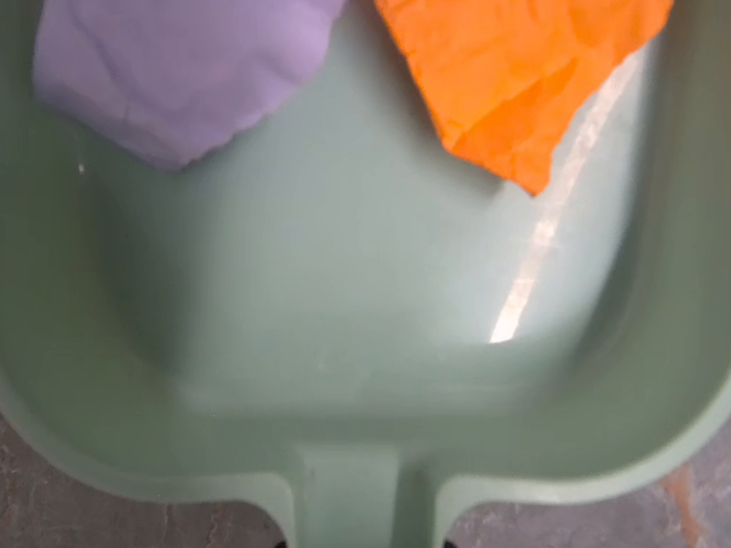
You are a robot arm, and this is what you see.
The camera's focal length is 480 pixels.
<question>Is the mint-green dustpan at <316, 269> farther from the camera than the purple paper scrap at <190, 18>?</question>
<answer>Yep</answer>
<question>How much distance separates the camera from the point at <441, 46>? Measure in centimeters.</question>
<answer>I'd estimate 8.7 cm.</answer>
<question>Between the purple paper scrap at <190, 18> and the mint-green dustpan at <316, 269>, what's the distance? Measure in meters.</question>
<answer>Straight line: 0.051 m.</answer>
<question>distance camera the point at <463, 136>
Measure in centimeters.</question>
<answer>9.0 cm, roughly.</answer>
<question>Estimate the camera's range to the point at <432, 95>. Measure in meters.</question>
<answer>It's about 0.088 m away.</answer>
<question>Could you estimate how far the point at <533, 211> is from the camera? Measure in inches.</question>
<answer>Somewhere near 4.1 in.</answer>
